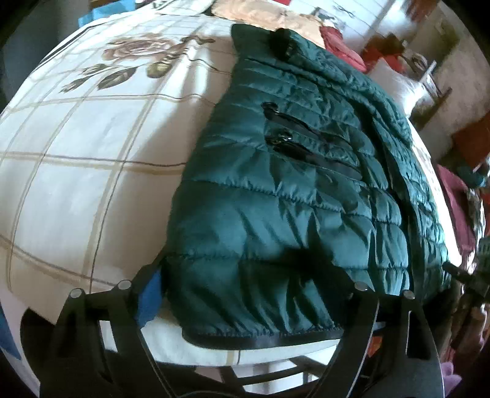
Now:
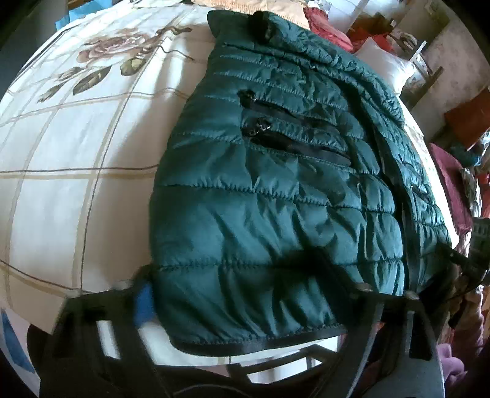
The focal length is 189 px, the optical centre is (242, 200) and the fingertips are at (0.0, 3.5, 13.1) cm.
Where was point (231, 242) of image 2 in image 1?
[252, 239]
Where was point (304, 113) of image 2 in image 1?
[320, 128]
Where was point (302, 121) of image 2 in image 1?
[318, 136]
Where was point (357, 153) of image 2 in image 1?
[367, 169]
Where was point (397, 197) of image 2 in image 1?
[404, 211]
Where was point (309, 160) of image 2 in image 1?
[325, 171]
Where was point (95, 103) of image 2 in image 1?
[120, 100]
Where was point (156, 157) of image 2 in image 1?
[183, 156]
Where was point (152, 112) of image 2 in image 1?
[179, 114]
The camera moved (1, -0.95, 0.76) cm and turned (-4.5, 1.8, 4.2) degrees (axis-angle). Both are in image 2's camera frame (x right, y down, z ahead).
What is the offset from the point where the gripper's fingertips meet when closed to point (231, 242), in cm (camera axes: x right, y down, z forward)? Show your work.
Match in image 1: (252, 239)
Lens distortion: small
Corrected for the turn = (252, 239) rotated by (4.5, -1.8, -4.2) degrees = (248, 223)
Shift in y = 223 - 242 = -19 px
Pixels from centre = 223 - 200 = 23 px
Depth = (focal length * move down - pixels from centre * move ahead) / shift = (189 * (-0.95) - 23 * 0.76) / (-19) = (-179.55 - 17.48) / (-19) = -197.03 / (-19) = 10.4 cm
Right of the camera = (x - centre x) * depth / focal length = (231 - 242) * 10.4 / 189 = -0.6 cm
Down from the camera = (y - centre y) * depth / focal length = (242 - 200) * 10.4 / 189 = 2.3 cm
Offset = (right, down, depth) - fingertips = (-0.6, 2.3, 10.4) - (0.0, 3.5, 13.1) = (-0.6, -1.2, -2.7) cm
Between the fingers? maybe
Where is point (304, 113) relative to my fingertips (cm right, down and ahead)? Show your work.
Match in image 1: (320, 128)
Lens distortion: too large to triangulate
Estimated depth: about 17.3 cm
Right of the camera: about 6.4 cm
Down from the camera: about -9.0 cm
Offset = (right, down, depth) - fingertips = (6.4, -9.0, 17.3) - (0.0, 3.5, 13.1) = (6.4, -12.5, 4.2) cm
Between the fingers? no
